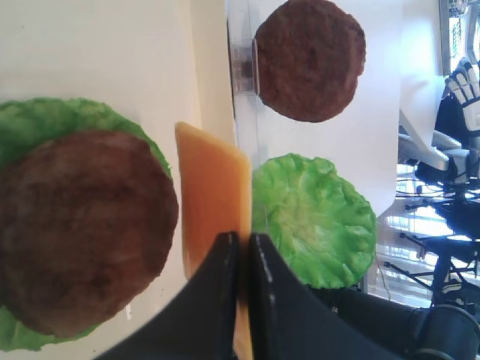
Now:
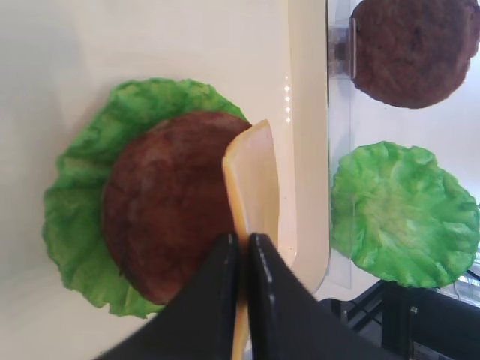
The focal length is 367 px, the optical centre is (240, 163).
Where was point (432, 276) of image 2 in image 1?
[340, 277]
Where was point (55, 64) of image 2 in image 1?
out of view
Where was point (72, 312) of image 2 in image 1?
out of view
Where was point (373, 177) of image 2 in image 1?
[283, 187]
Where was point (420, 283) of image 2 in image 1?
[330, 284]
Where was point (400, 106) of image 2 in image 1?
[302, 120]
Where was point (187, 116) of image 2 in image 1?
[75, 136]
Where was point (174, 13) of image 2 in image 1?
[64, 30]
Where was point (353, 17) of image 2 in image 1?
[256, 38]
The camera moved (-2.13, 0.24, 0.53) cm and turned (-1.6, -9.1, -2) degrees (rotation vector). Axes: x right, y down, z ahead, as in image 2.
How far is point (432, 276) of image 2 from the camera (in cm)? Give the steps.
In image 1: (340, 277)
Lens distortion: small
Corrected for the turn = (340, 277) rotated by (1.6, 9.1, 2) degrees = (401, 277)
Disparity in x = 401 - 432 = -31 px
Pixels from centre = 401 - 240 = 161 px
Depth = (focal length × move right - pixels from centre × move ahead) / disparity = (367 × (-2.13) - 161 × 0.53) / (-31) = (-781.71 - 85.33) / (-31) = -867.04 / (-31) = 28.0 cm
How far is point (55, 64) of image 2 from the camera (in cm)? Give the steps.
In image 1: out of view, so can't triangulate
Estimated depth ≈ 15.9 cm
